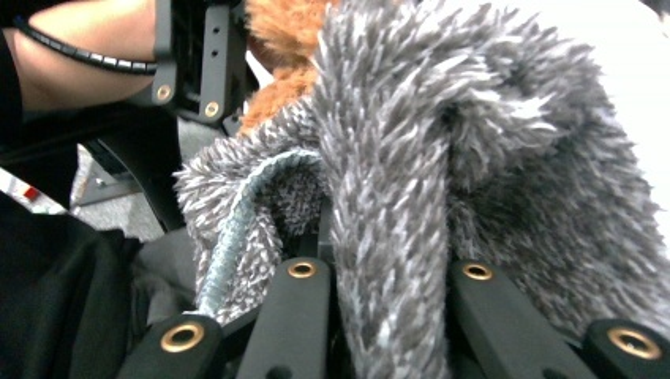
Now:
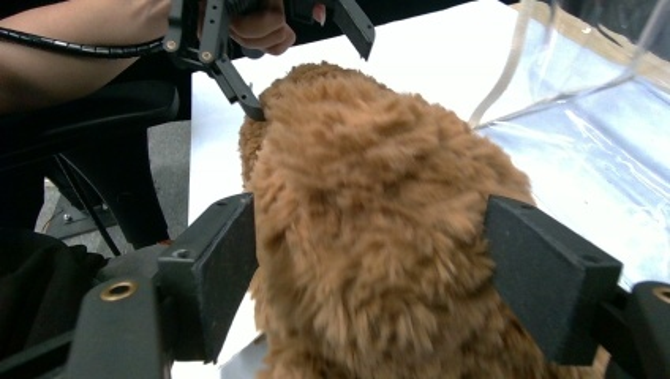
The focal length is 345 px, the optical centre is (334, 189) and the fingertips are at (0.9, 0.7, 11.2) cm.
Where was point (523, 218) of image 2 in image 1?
[572, 328]
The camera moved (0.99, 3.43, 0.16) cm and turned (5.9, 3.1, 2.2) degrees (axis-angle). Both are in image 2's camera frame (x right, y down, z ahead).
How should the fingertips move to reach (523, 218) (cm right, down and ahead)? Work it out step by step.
Same point in image 1: (572, 328)
Lens distortion: small
Corrected for the turn = (572, 328) rotated by (-5.9, -3.1, -2.2) degrees = (561, 356)
Parallax in y = 356 - 218 = 138 px
Pixels from centre = 356 - 189 = 167 px
Depth = (focal length * move down - pixels from centre * move ahead) / parallax = (345 * 3.43 - 167 * 0.16) / 138 = (1183.35 - 26.72) / 138 = 1156.63 / 138 = 8.4 cm
Right of the camera = (x - centre x) * depth / focal length = (523 - 334) * 8.4 / 345 = 4.6 cm
Down from the camera = (y - centre y) * depth / focal length = (218 - 189) * 8.4 / 345 = 0.7 cm
Offset = (right, down, depth) - fingertips = (4.6, 0.7, 8.4) - (0.9, 0.7, 11.2) = (3.7, 0.0, -2.8) cm
Between the fingers? maybe
